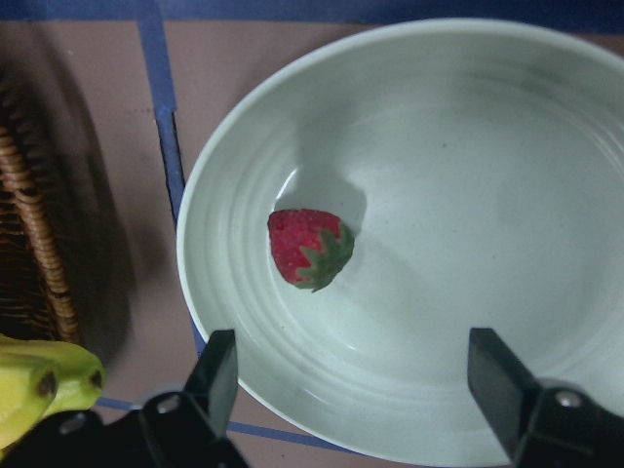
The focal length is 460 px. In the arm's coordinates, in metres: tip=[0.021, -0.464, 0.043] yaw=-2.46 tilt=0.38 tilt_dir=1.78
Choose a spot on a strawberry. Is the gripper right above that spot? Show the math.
Strawberry: pixel (310, 239)
Going straight down, the gripper lands at: (366, 273)
Error right in the picture ~ -0.017 m
Error up in the picture ~ 0.029 m
Picture right, in the arm's axes = (cos(yaw), sin(yaw)) = (cos(-2.46), sin(-2.46)) = (-0.777, -0.630)
Picture up, in the arm's axes = (-sin(yaw), cos(yaw)) = (0.630, -0.777)
Move = error right * picture right + error up * picture up = -0.017 * (-0.777, -0.630) + 0.029 * (0.630, -0.777) = (0.031, -0.012) m
New position = tip + move = (0.021, -0.464) + (0.031, -0.012) = (0.052, -0.476) m
Length of the move = sqrt(0.031**2 + (-0.012)**2) = 0.033 m
Lined up (within 0.02 m)? 0.033 >= 0.02, so no
